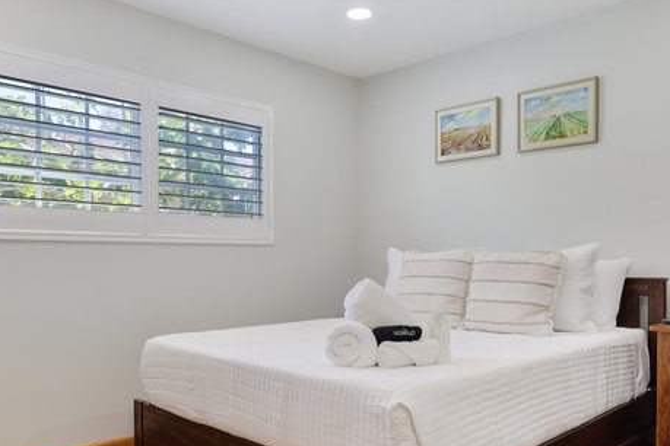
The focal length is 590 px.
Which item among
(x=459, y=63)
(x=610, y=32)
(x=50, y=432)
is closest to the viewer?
(x=50, y=432)

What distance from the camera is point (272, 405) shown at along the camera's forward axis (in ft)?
6.63

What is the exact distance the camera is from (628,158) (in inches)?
139

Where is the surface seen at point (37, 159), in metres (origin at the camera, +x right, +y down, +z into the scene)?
(-1.58, -0.32, 3.06)

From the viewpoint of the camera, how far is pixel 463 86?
4.30 m

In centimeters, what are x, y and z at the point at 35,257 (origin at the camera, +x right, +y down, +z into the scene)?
(-159, 19, 302)

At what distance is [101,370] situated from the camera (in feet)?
10.6

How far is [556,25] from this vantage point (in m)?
3.87

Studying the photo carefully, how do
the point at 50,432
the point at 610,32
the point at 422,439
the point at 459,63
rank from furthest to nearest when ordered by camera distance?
the point at 459,63 → the point at 610,32 → the point at 50,432 → the point at 422,439

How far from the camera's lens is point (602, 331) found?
315cm

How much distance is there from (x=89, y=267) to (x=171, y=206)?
654 millimetres

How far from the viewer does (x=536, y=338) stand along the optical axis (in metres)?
2.89

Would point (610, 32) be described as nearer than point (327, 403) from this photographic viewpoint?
No

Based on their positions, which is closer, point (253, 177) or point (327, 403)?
point (327, 403)

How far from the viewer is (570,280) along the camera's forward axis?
3.28m

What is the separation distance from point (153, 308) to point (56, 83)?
138 cm

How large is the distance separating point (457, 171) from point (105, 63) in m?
2.43

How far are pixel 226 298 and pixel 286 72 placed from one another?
5.73ft

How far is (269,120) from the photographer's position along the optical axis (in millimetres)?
4264

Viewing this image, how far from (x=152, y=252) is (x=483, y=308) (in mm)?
1971

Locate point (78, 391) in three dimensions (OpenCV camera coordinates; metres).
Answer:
(-1.44, 0.95, 3.12)

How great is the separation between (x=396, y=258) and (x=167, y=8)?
212 centimetres

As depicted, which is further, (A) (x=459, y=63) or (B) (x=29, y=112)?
(A) (x=459, y=63)
